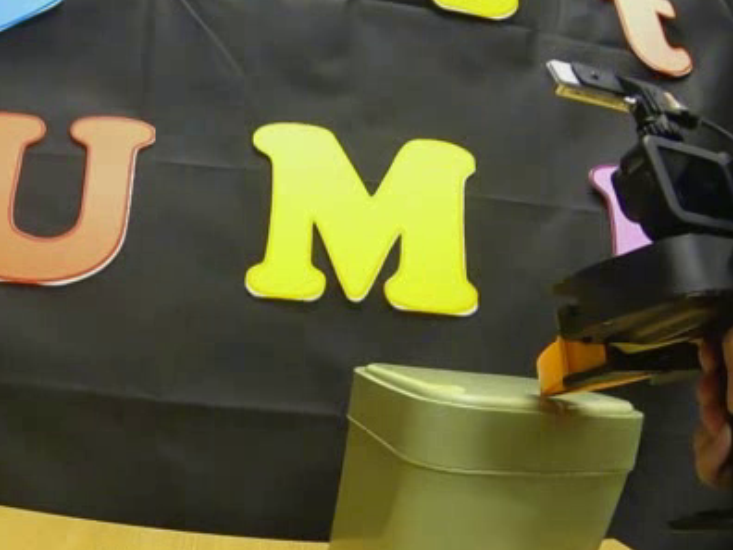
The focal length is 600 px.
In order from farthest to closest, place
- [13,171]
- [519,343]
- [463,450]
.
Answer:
1. [519,343]
2. [13,171]
3. [463,450]

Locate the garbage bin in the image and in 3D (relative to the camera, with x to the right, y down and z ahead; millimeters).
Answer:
(467,534), at (73, 166, 323)

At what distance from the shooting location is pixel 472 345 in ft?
2.835

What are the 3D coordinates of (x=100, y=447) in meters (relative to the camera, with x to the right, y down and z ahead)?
(-0.335, 0.252, 0.673)

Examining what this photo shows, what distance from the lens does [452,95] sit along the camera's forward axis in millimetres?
942

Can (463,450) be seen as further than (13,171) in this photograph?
No

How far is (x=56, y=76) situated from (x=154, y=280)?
380mm

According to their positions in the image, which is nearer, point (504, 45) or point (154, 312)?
point (154, 312)

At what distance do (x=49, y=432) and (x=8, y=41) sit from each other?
669mm

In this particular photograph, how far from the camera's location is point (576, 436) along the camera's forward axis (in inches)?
13.50

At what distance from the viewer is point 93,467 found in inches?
26.19

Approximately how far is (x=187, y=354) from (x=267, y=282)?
0.155 meters

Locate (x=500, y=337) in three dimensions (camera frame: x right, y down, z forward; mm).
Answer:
(206, 96, 877)

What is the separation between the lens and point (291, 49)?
2.878 ft

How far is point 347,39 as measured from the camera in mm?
906

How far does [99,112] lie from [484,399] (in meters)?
0.693

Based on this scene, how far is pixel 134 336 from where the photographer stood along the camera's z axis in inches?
28.15

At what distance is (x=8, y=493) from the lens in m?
0.618
